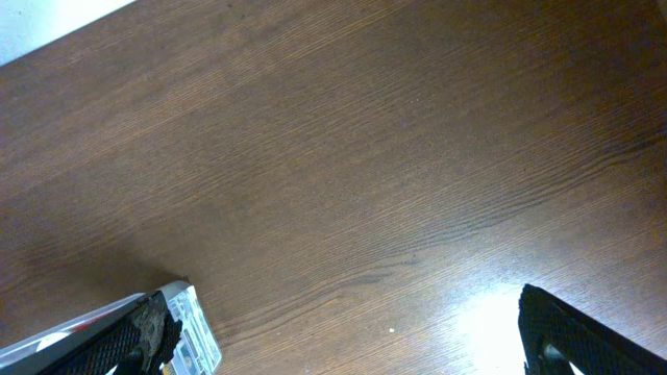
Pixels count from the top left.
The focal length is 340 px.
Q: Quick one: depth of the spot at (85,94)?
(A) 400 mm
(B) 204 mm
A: A
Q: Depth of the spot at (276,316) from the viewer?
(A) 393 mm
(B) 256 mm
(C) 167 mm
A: A
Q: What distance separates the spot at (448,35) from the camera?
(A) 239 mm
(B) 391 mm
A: B
